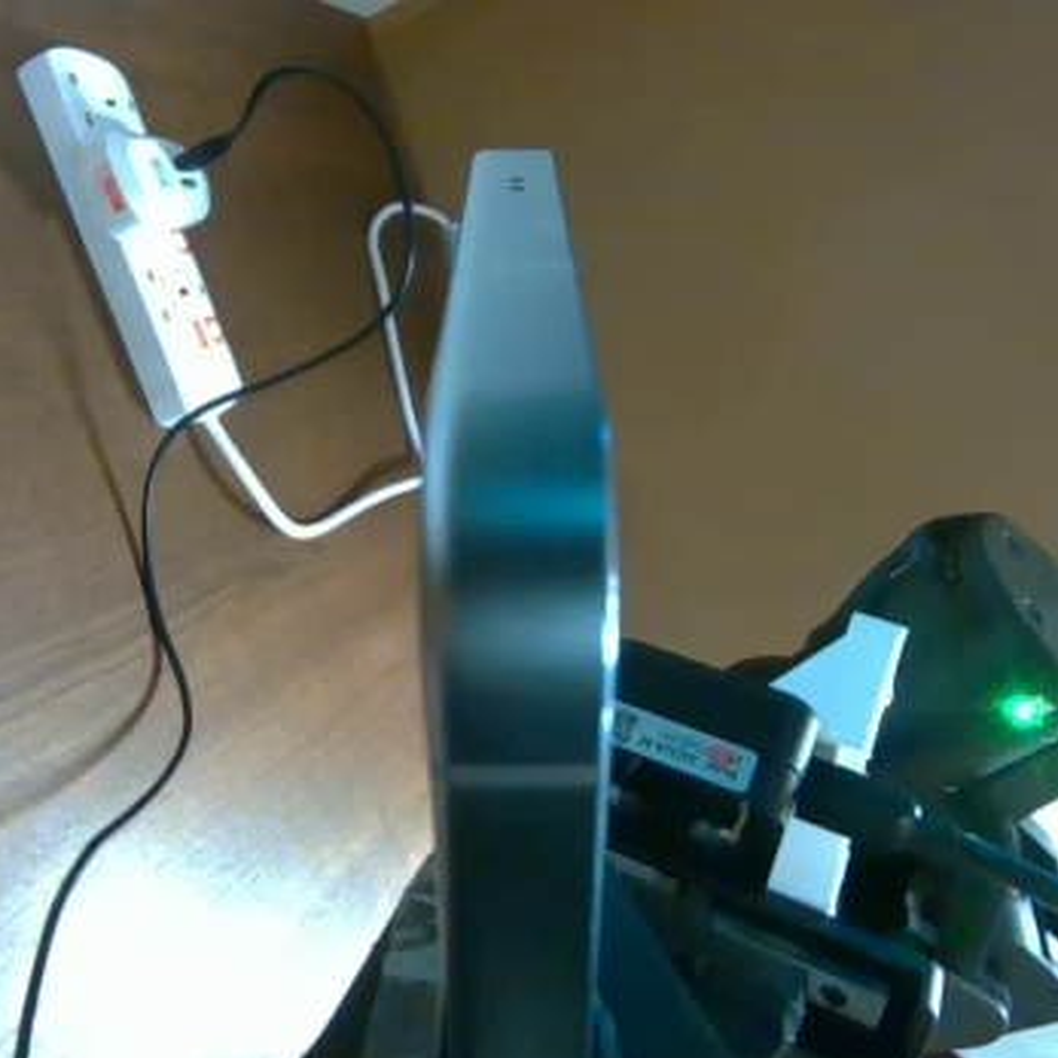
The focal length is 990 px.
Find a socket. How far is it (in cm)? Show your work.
Position in the image: (135, 199)
Opposite edges: (86, 246), (208, 197)
Apparent span = √((208 − 86)² + (246 − 197)²) = 131 px
Physical span ≈ 7.1 cm
Distance from the camera = focal length × physical span ÷ apparent span = 990 × 7.1 ÷ 131 = 53.7 cm
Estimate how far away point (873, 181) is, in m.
0.815
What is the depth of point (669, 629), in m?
0.976
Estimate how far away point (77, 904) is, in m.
0.447
